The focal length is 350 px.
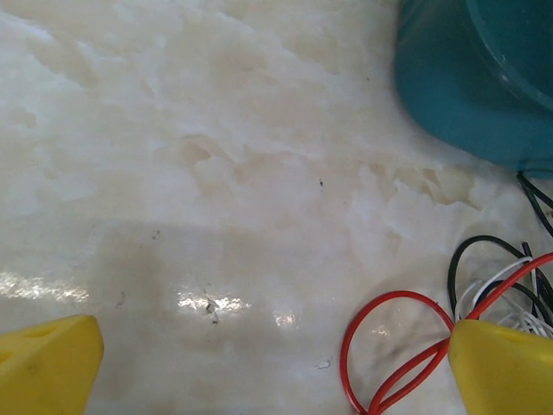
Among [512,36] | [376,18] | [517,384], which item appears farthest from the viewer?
[512,36]

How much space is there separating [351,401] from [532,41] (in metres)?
0.280

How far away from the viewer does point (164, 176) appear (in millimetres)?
148

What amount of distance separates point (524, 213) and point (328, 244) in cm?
14.6

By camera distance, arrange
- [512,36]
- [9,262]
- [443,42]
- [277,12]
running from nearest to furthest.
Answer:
[9,262] < [443,42] < [277,12] < [512,36]

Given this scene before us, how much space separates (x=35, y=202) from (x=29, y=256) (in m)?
0.020

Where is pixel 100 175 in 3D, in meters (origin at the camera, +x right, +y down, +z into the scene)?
(-0.071, -0.013, 0.139)

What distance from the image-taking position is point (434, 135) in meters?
0.200

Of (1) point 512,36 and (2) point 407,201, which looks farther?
(1) point 512,36

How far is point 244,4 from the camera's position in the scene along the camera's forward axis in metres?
0.182

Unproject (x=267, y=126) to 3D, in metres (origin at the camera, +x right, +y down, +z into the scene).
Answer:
(-0.004, -0.040, 0.171)

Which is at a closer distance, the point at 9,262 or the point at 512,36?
the point at 9,262

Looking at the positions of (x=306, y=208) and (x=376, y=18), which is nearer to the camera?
(x=306, y=208)

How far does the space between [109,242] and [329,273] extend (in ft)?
0.317

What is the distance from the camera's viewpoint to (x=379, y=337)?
167 millimetres

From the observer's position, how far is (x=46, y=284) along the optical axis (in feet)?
0.407

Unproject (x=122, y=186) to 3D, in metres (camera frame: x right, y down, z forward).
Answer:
(-0.062, -0.008, 0.141)

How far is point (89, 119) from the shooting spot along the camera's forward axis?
5.59 inches

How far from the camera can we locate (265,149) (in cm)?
16.8

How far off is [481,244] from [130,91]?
0.669 feet

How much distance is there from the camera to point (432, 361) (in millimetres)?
167

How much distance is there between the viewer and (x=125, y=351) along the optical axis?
5.05 inches
